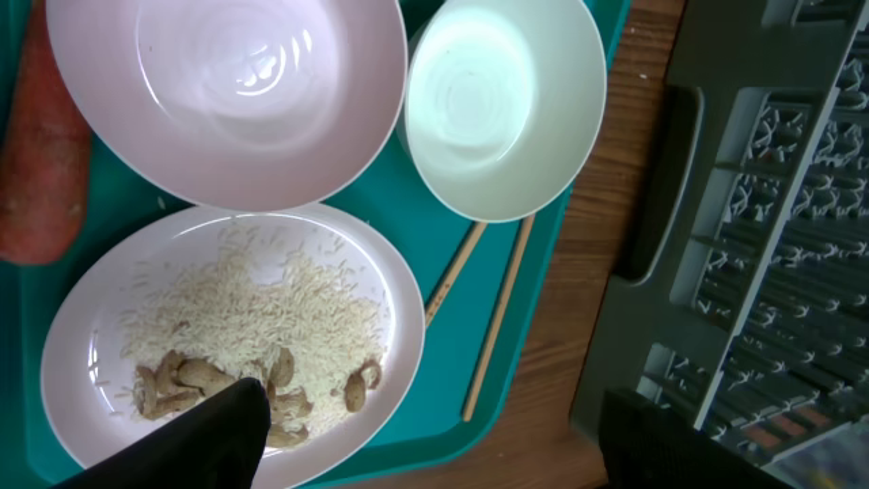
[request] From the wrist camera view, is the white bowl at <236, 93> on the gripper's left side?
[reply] yes
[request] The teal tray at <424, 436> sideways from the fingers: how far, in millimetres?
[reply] left: 9 mm
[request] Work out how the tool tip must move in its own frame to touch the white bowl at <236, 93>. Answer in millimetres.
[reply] left: 91 mm, up: 46 mm, forward: 140 mm
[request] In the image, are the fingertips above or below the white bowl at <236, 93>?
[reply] below
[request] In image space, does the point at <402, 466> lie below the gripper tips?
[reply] yes
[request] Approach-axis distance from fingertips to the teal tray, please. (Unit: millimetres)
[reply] 168 mm
